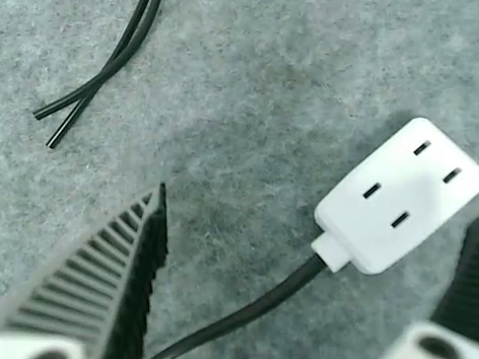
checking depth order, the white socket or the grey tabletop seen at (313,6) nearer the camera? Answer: The white socket.
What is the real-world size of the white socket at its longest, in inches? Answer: 1.9 inches.
